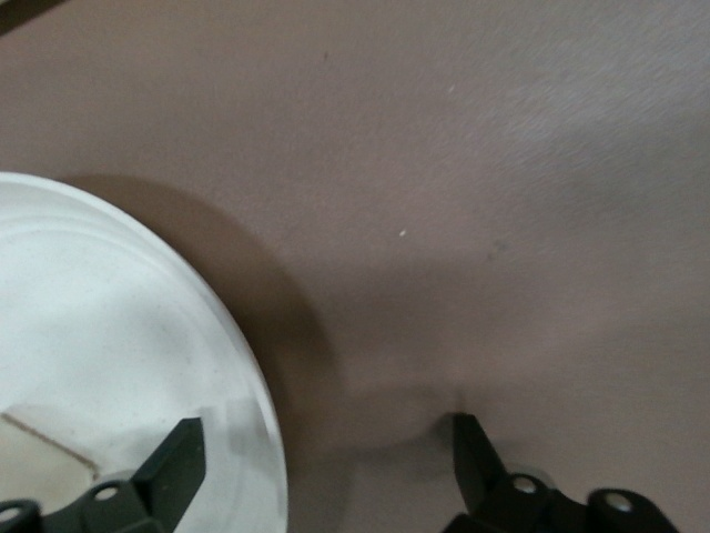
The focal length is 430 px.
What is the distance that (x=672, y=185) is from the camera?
0.413 feet

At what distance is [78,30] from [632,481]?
0.247 m

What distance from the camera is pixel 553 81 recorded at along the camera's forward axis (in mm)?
128

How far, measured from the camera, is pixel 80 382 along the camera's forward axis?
16.3cm

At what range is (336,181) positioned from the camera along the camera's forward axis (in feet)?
0.472

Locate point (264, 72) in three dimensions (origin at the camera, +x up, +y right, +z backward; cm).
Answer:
(6.6, -3.1, -14.4)

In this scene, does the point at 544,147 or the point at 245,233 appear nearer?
the point at 544,147

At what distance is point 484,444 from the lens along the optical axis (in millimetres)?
126

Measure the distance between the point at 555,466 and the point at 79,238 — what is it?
184 mm

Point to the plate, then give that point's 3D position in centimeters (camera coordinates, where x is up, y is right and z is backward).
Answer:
(168,334), at (-2.4, -6.9, -15.4)

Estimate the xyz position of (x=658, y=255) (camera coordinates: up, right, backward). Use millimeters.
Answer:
(4, 91, -129)

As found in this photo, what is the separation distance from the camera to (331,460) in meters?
0.157

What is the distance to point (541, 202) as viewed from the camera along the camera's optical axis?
13.3 centimetres

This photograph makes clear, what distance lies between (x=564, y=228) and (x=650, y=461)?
0.080 metres

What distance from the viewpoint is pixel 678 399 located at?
0.436 feet

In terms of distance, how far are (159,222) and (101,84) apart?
0.054m

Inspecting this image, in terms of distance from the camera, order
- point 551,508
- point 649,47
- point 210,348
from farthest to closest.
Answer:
point 210,348, point 649,47, point 551,508

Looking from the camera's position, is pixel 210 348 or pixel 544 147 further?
pixel 210 348
